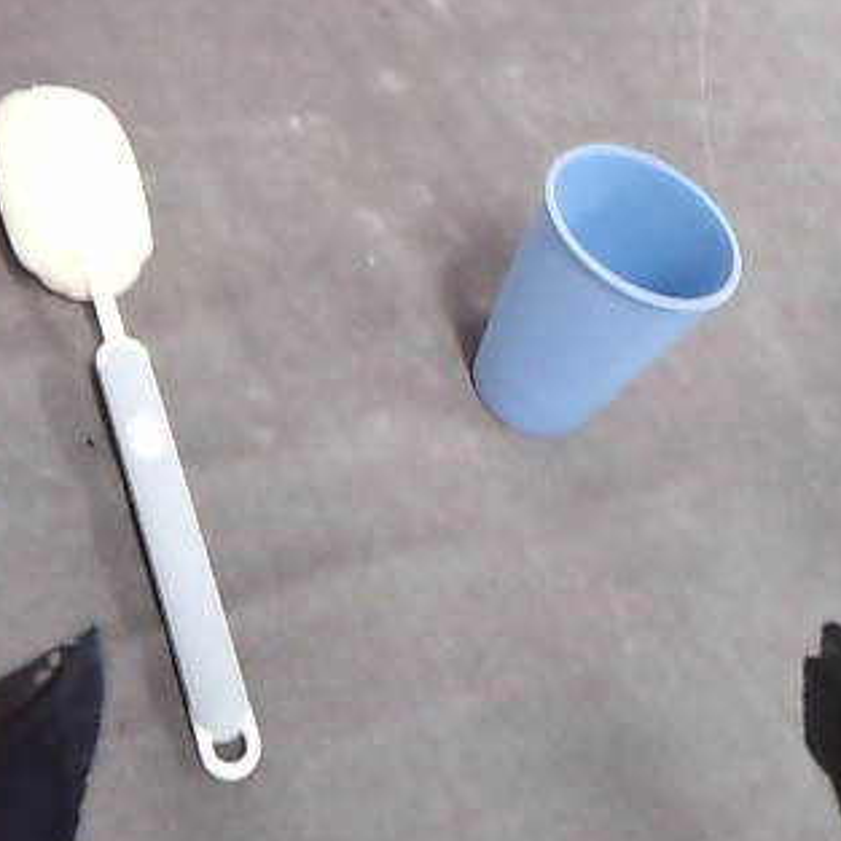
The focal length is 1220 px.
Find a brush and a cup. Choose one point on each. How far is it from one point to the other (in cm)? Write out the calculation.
Brush: at (133, 447), depth ≈ 43.0 cm
Cup: at (608, 286), depth ≈ 42.8 cm
Gap in the image plane ≈ 17.7 cm
Depth gap = 43.0 - 42.8 = 0.2 cm
Straight-line distance = √(gap in the image plane² + depth gap²) = √(17.7² + 0.2²) = 17.7 cm
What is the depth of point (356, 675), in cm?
43.2
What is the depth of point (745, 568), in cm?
53.1
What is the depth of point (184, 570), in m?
0.407
